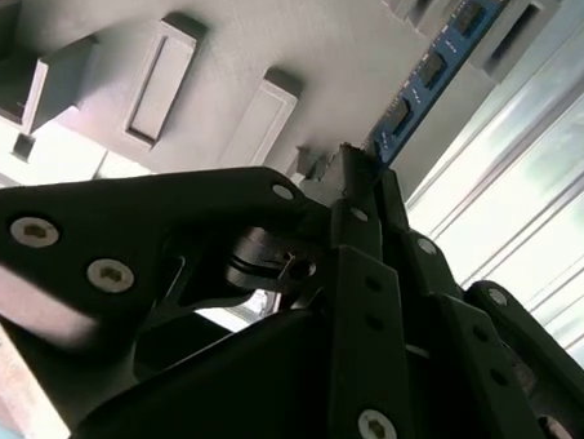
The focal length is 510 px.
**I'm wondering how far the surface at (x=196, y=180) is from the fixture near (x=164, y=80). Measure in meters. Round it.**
approximately 0.13 m

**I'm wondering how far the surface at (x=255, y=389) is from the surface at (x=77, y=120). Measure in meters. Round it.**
approximately 0.21 m

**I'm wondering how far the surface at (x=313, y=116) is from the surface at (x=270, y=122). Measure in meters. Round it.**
approximately 0.02 m

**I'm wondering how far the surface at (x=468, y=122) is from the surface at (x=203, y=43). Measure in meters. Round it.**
approximately 0.12 m

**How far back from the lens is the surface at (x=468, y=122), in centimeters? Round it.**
approximately 23 cm

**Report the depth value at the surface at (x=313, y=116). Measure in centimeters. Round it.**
approximately 23 cm

